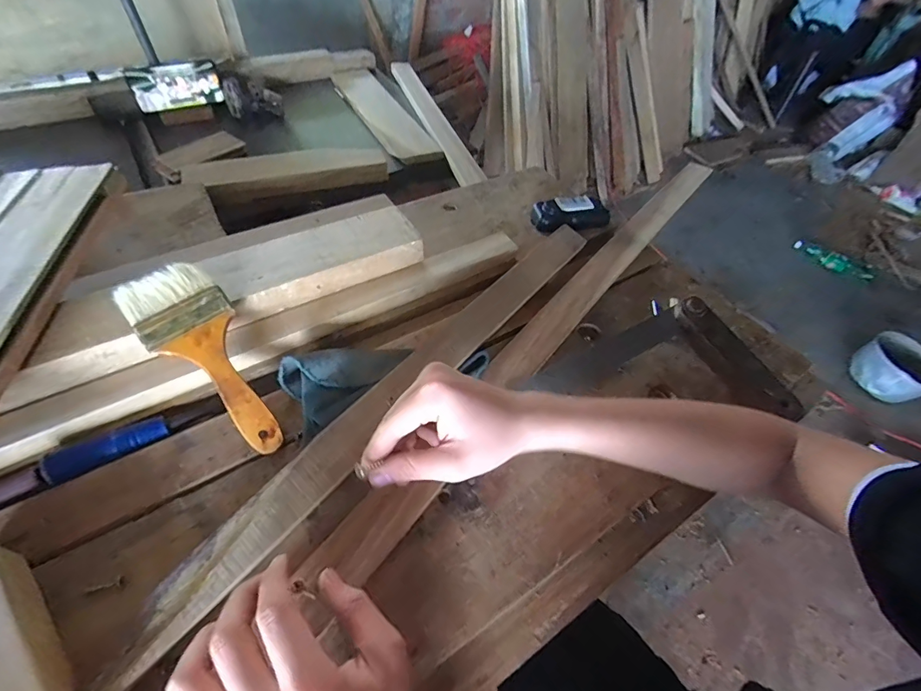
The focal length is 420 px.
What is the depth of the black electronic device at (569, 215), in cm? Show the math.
Edges: (530, 219), (609, 211)
Actual size across the view ≈ 11.1 cm
Apparent size = √((609 − 530)² + (219 − 211)²) = 79 px
Distance from the camera = focal length × actual size / apparent size = 420 × 11.1 / 79 = 59.0 cm
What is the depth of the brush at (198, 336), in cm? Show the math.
Edges: (152, 272), (272, 453)
Actual size across the view ≈ 18.9 cm
Apparent size = √((272 − 152)² + (453 − 272)²) = 217 px
Distance from the camera = focal length × actual size / apparent size = 420 × 18.9 / 217 = 36.6 cm
